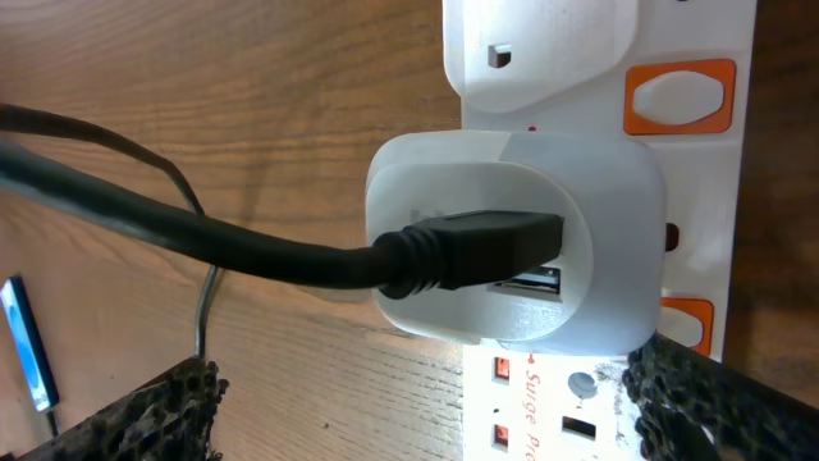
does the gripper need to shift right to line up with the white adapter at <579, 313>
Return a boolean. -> True
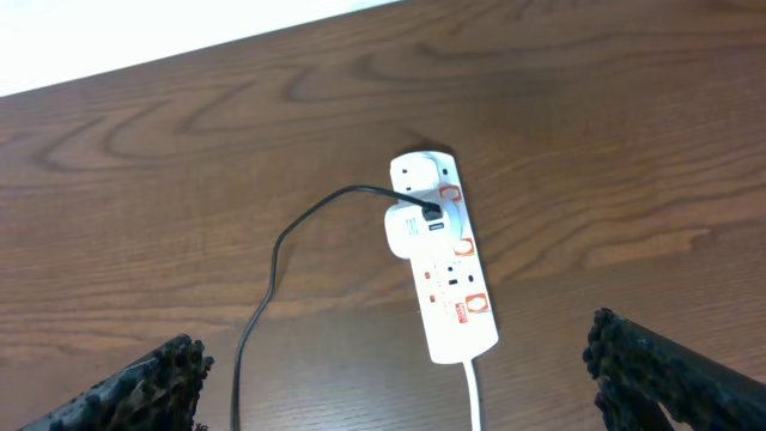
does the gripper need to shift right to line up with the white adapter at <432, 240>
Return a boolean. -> True
